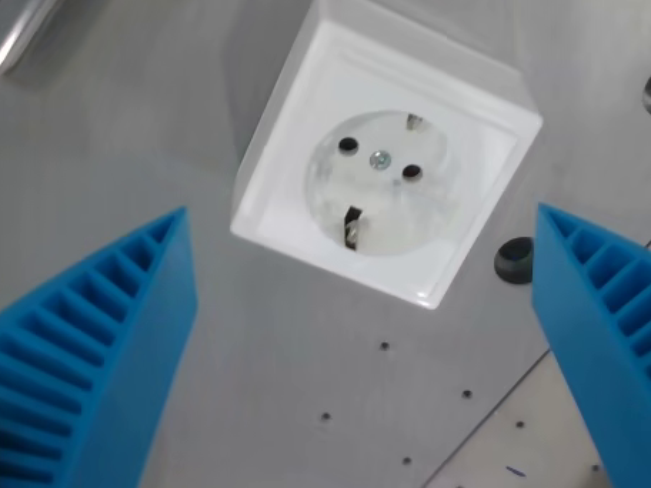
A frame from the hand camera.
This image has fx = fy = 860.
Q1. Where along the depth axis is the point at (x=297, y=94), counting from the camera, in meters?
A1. 0.208

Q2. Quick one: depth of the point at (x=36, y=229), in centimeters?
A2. 27.6

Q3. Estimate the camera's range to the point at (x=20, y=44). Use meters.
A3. 0.236

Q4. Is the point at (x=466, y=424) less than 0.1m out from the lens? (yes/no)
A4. no

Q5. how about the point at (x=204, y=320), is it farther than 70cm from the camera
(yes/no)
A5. no

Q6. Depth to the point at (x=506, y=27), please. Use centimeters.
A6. 24.9

